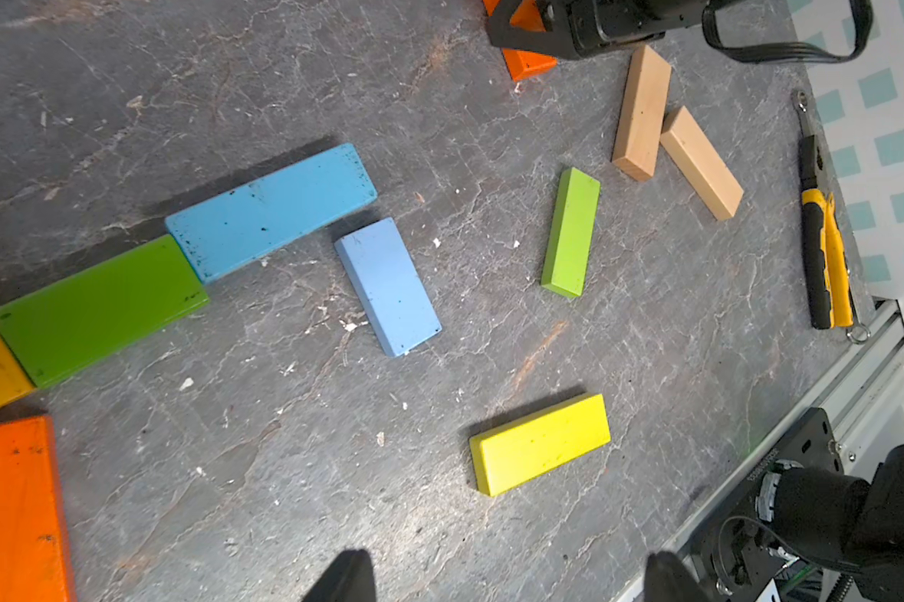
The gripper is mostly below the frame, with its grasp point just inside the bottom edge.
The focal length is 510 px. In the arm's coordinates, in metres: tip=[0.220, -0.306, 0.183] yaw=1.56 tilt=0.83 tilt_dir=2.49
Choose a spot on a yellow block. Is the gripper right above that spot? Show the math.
Yellow block: pixel (516, 452)
Going straight down, the gripper lands at: (303, 462)
Offset right in the image ~ 0.106 m
Offset up in the image ~ -0.002 m
Image right, in the arm's axes = (cos(yaw), sin(yaw)) = (cos(1.56), sin(1.56)) = (0.011, 1.000)
Image up, in the arm's axes = (-sin(yaw), cos(yaw)) = (-1.000, 0.011)
Move = offset right * image right + offset up * image up = 0.106 * (0.011, 1.000) + (-0.002) * (-1.000, 0.011) = (0.003, 0.106) m
Goal = tip + move = (0.220, -0.306) + (0.003, 0.106) = (0.223, -0.200) m
Distance to move = sqrt(0.003**2 + 0.106**2) = 0.106 m
Lined up (within 0.02 m)? 0.106 >= 0.02, so no
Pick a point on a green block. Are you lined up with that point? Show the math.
Green block: pixel (102, 309)
Going straight down, the gripper lands at: (303, 462)
Offset right in the image ~ -0.079 m
Offset up in the image ~ 0.059 m
Image right, in the arm's axes = (cos(yaw), sin(yaw)) = (cos(1.56), sin(1.56)) = (0.011, 1.000)
Image up, in the arm's axes = (-sin(yaw), cos(yaw)) = (-1.000, 0.011)
Move = offset right * image right + offset up * image up = -0.079 * (0.011, 1.000) + 0.059 * (-1.000, 0.011) = (-0.060, -0.078) m
Goal = tip + move = (0.220, -0.306) + (-0.060, -0.078) = (0.160, -0.384) m
Distance to move = sqrt((-0.060)**2 + (-0.078)**2) = 0.098 m
Lined up (within 0.02 m)? 0.098 >= 0.02, so no
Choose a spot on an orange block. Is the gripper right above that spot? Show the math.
Orange block: pixel (0, 512)
Going straight down, the gripper lands at: (303, 462)
Offset right in the image ~ -0.099 m
Offset up in the image ~ -0.006 m
Image right, in the arm's axes = (cos(yaw), sin(yaw)) = (cos(1.56), sin(1.56)) = (0.011, 1.000)
Image up, in the arm's axes = (-sin(yaw), cos(yaw)) = (-1.000, 0.011)
Move = offset right * image right + offset up * image up = -0.099 * (0.011, 1.000) + (-0.006) * (-1.000, 0.011) = (0.005, -0.099) m
Goal = tip + move = (0.220, -0.306) + (0.005, -0.099) = (0.225, -0.405) m
Distance to move = sqrt(0.005**2 + (-0.099)**2) = 0.099 m
Lined up (within 0.02 m)? 0.099 >= 0.02, so no
